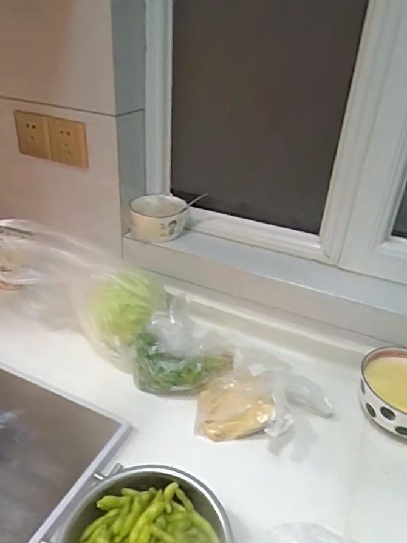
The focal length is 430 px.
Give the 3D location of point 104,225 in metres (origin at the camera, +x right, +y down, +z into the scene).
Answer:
(-0.368, -0.171, 1.618)

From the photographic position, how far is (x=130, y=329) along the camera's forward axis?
0.771 m

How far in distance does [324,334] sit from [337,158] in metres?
0.317

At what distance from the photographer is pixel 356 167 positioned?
0.754 metres

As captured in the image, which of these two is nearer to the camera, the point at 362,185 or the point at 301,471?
the point at 301,471

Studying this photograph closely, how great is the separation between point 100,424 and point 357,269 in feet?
1.718

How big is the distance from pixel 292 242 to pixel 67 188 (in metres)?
0.892

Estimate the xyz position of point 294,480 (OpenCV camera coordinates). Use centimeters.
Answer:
(13.1, 29.8, 61.9)

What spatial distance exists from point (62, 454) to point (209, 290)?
0.401 meters

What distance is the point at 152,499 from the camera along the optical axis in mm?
513

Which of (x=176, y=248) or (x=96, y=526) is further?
(x=176, y=248)

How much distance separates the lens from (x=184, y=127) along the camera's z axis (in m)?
0.900

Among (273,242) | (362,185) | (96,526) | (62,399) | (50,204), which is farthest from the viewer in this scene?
(50,204)

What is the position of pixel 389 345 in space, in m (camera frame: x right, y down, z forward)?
(0.311, 0.125, 0.728)

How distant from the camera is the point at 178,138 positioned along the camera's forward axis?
35.86 inches

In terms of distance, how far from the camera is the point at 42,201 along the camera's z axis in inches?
58.73

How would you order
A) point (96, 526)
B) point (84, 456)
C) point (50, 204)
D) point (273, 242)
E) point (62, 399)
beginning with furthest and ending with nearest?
point (50, 204), point (273, 242), point (62, 399), point (84, 456), point (96, 526)

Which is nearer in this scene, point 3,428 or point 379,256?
point 3,428

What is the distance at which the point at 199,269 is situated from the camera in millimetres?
868

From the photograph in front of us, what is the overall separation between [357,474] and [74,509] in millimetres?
387

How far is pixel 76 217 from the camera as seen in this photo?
61.99 inches

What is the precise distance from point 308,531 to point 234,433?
0.240 metres

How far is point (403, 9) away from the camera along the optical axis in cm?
58.7
